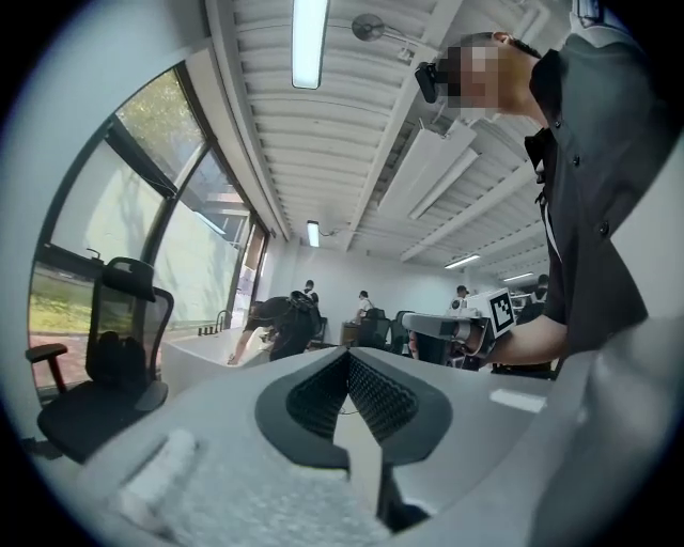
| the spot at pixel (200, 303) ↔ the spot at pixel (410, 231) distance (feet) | 12.7 |
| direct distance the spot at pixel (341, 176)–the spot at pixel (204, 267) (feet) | 7.3 |
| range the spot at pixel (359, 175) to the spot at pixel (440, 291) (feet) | 12.9 |
